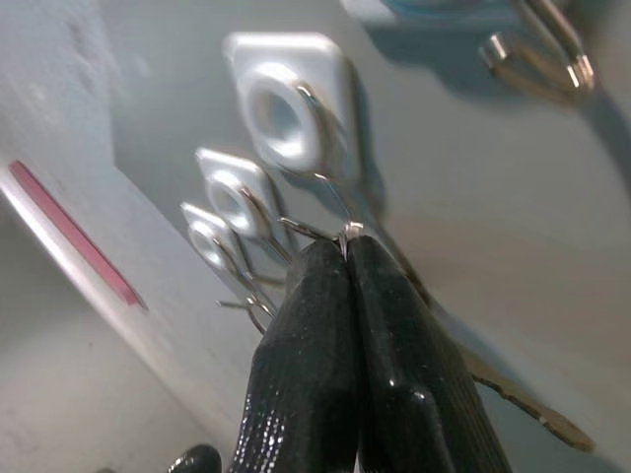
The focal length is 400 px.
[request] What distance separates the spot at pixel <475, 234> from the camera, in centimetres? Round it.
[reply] It's about 9 centimetres away.
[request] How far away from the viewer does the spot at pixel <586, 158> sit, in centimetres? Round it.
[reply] Around 6 centimetres.
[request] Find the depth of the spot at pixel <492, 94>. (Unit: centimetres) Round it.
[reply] Roughly 7 centimetres from the viewpoint.
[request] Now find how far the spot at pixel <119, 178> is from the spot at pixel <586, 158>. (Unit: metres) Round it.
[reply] My estimate is 0.29 metres.
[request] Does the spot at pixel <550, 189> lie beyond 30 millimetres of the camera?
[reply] Yes
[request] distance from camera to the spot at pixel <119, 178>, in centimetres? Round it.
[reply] The depth is 28 centimetres.
